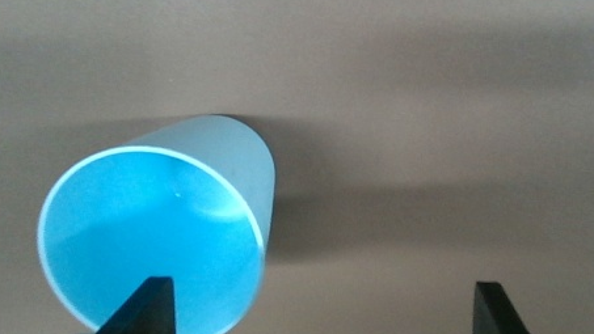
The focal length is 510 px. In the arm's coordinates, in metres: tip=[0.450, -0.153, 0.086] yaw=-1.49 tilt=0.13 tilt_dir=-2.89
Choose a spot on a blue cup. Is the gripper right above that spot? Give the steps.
Blue cup: pixel (158, 236)
Going straight down, the gripper lands at: (332, 202)
Offset right in the picture ≈ -0.078 m
Offset up in the picture ≈ -0.004 m
Picture right, in the arm's axes = (cos(yaw), sin(yaw)) = (cos(-1.49), sin(-1.49)) = (0.081, -0.997)
Picture up, in the arm's axes = (-sin(yaw), cos(yaw)) = (0.997, 0.081)
Move = offset right · picture right + offset up · picture up = -0.078 · (0.081, -0.997) + (-0.004) · (0.997, 0.081) = (-0.010, 0.077) m
Goal = tip + move = (0.450, -0.153) + (-0.010, 0.077) = (0.440, -0.076) m
Distance to move = √((-0.010)² + 0.077²) = 0.078 m
Lined up (within 0.02 m)? 0.078 ≥ 0.02, so no
